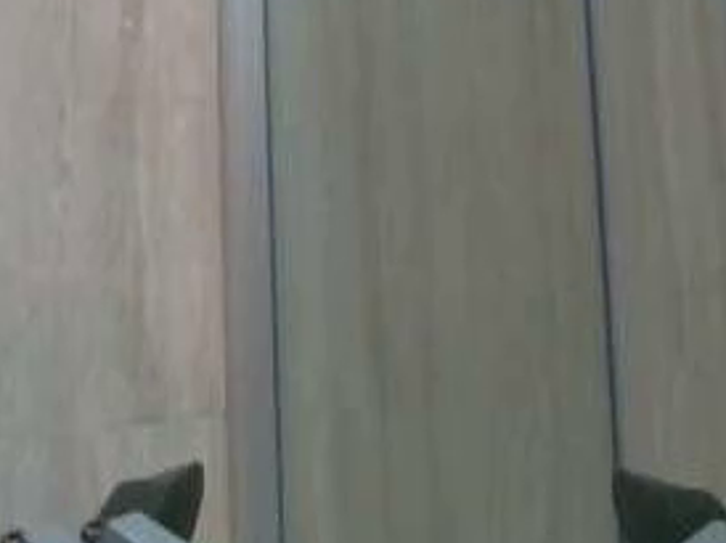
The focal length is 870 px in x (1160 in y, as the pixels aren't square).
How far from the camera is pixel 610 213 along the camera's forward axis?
0.48 m

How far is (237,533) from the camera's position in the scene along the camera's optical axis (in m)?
0.73

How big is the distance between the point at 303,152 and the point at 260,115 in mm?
56

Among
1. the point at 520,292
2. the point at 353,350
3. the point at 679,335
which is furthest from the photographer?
the point at 353,350

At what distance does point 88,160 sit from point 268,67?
6.43 inches

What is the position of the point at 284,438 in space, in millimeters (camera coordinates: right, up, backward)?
(-65, -102, -720)

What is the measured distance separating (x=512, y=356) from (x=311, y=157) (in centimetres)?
24.2

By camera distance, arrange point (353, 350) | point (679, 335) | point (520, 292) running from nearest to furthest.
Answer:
point (679, 335) < point (520, 292) < point (353, 350)

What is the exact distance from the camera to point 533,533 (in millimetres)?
520

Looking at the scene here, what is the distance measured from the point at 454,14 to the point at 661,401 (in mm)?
233

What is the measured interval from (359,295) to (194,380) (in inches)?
6.63

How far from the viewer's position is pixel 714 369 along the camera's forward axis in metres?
0.44

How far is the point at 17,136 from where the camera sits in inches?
25.97

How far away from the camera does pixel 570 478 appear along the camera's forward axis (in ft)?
1.63

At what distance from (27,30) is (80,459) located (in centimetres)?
25.4

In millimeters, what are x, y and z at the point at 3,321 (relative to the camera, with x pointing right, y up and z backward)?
(-269, -27, -648)

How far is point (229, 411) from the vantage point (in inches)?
29.19

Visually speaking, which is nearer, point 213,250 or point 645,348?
point 645,348

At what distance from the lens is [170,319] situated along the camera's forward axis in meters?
0.72

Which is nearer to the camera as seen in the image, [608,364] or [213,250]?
[608,364]

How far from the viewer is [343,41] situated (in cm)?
67.5

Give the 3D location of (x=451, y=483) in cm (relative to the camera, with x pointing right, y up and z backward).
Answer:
(5.8, -10.4, -57.5)

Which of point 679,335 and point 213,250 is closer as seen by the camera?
point 679,335
